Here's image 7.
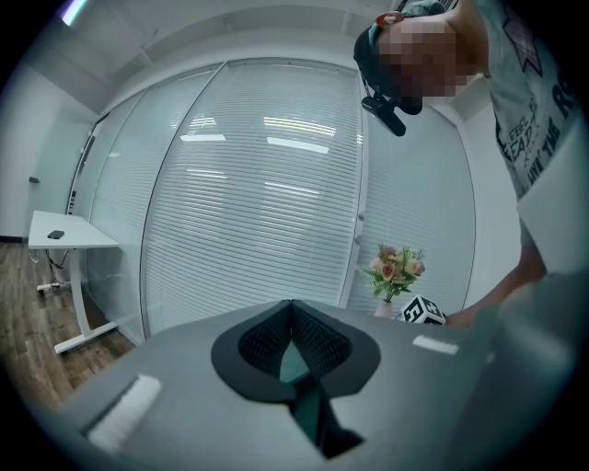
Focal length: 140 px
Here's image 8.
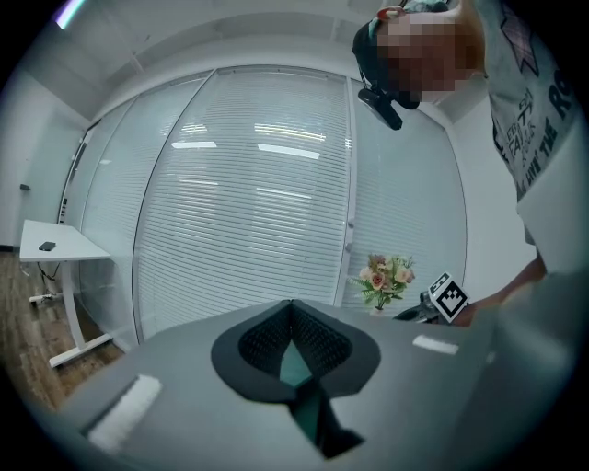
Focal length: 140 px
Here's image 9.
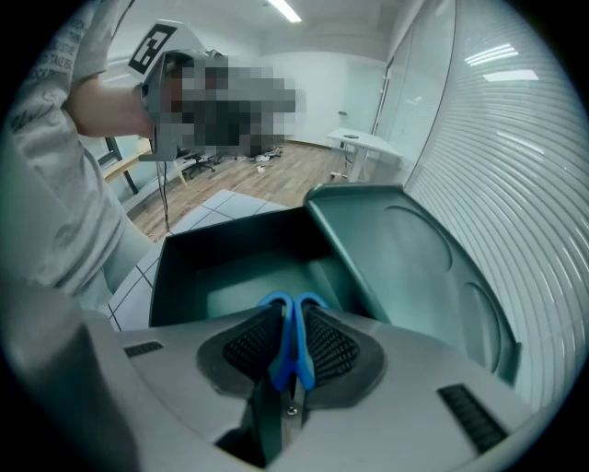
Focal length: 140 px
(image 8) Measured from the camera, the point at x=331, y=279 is fifty-eight centimetres away.
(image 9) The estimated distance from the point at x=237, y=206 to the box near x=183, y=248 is thirteen centimetres.
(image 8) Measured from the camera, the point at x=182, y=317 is fifty-four centimetres away.
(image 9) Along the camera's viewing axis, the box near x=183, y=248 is eleven centimetres out.
